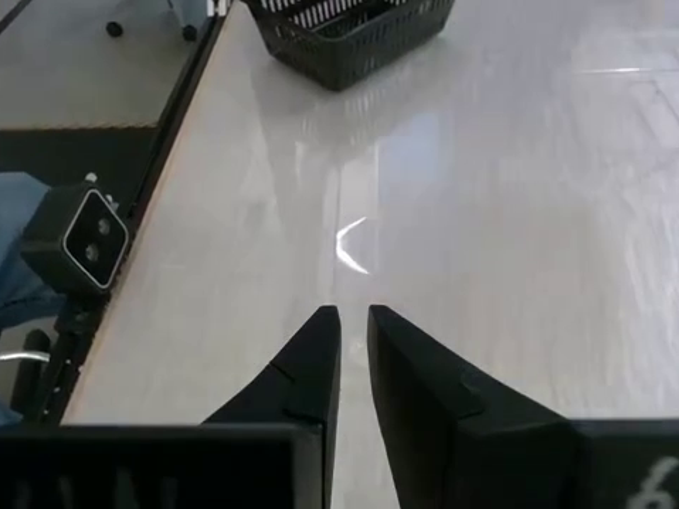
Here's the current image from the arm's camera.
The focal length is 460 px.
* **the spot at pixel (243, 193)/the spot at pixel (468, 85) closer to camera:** spot at pixel (243, 193)
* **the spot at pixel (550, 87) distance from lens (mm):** 357
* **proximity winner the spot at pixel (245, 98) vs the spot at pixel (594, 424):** spot at pixel (594, 424)
